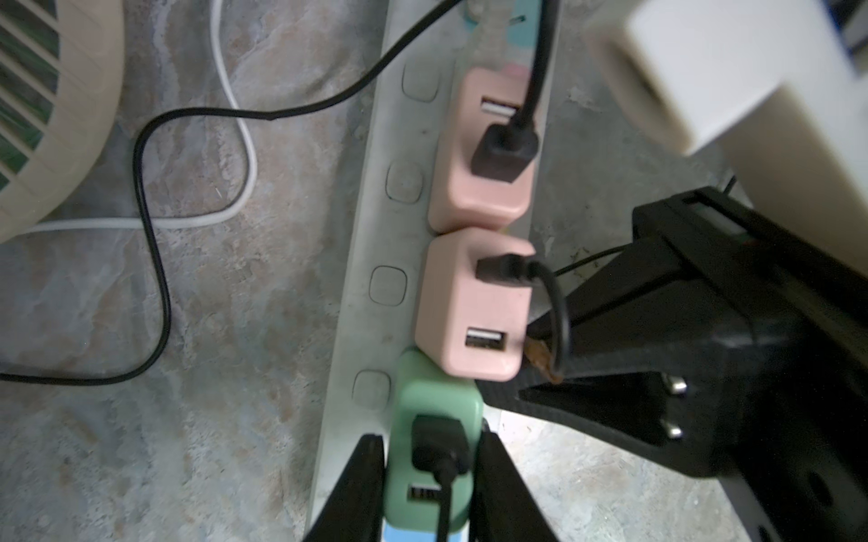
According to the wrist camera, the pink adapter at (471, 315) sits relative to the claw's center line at 38 mm up.
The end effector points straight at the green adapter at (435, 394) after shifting 2 mm to the right and 21 mm up.
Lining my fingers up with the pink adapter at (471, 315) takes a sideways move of 12 mm to the right.
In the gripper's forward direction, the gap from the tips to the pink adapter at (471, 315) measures 12 mm.
